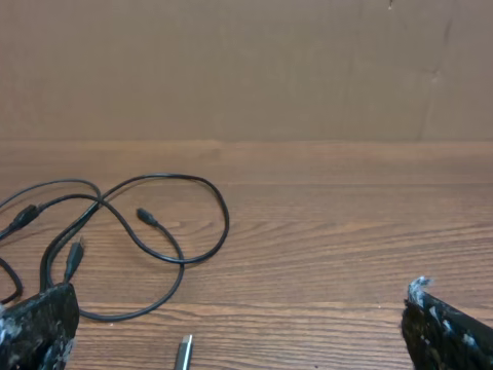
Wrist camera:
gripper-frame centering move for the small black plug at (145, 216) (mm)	left 120; down 136
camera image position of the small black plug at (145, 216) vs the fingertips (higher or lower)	higher
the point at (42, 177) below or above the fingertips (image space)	above
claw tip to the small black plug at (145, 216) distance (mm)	327
